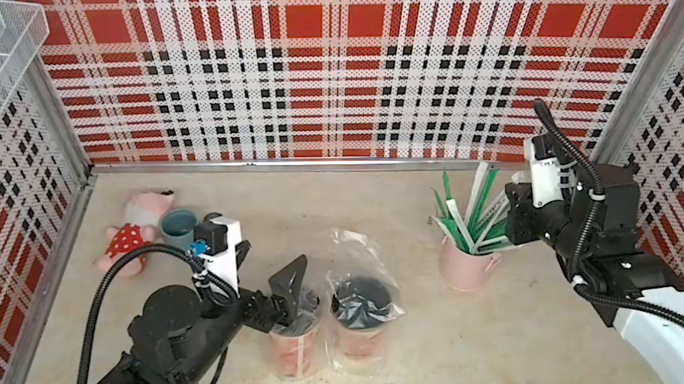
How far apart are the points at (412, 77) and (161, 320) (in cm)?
78.7
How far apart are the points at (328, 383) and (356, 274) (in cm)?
22.8
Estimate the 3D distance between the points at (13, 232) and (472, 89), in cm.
94.5
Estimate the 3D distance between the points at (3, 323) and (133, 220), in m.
0.287
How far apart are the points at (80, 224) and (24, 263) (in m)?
0.139
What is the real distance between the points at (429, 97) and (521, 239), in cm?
51.6
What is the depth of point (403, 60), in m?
1.085
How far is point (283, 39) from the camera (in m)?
1.044
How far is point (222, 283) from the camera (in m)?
0.598
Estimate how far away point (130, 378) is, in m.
0.570
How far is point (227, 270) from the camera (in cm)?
61.6
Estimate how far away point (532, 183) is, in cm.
70.4
